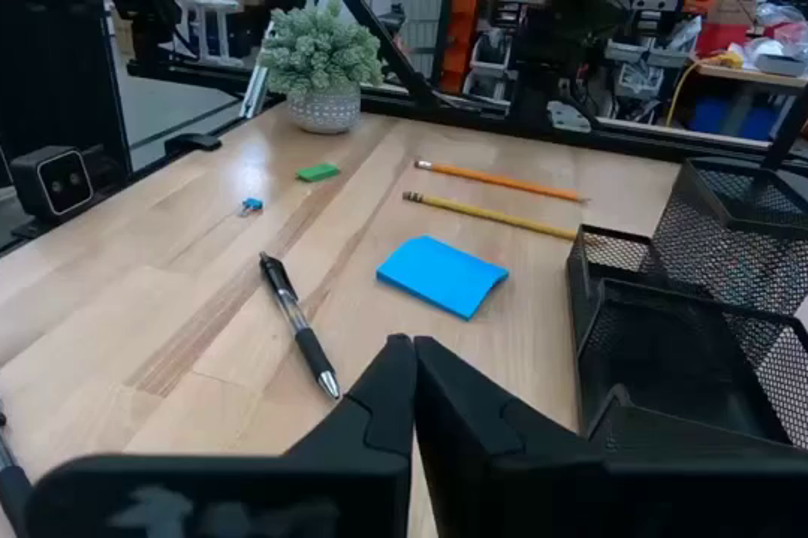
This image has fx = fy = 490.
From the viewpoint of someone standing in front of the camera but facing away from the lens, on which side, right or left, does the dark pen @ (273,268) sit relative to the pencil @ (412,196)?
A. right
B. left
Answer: B. left
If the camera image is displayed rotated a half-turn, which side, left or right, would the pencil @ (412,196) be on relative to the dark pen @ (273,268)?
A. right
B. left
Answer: B. left
